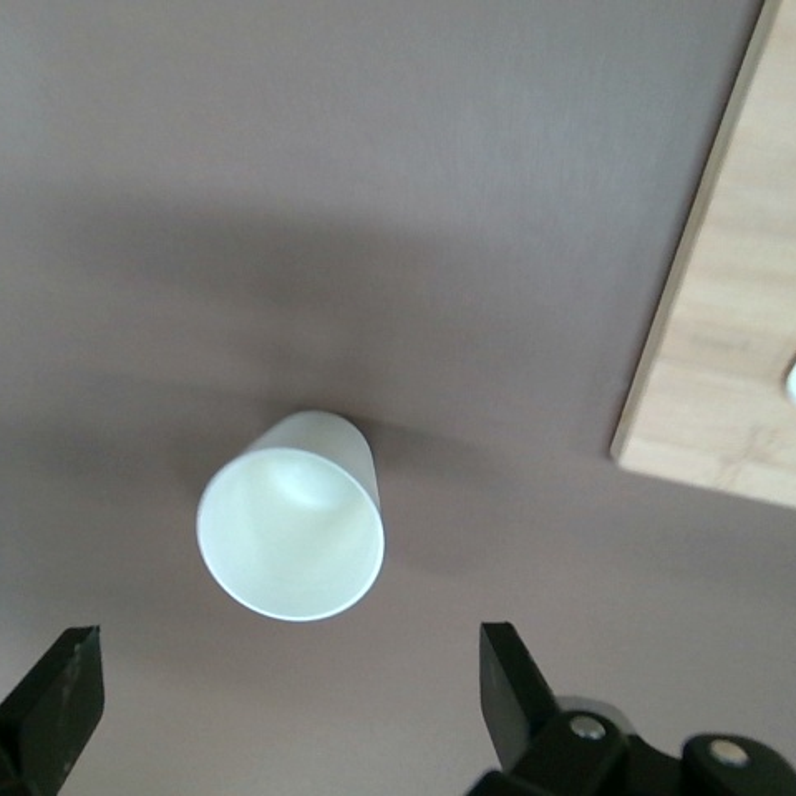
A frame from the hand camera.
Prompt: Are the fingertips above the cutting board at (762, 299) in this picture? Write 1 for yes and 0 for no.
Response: 0

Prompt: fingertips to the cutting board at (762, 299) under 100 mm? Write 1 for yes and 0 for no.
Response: 0

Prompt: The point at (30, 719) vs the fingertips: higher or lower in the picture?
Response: lower

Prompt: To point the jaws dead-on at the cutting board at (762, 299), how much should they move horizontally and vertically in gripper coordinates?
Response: right 196 mm, up 90 mm

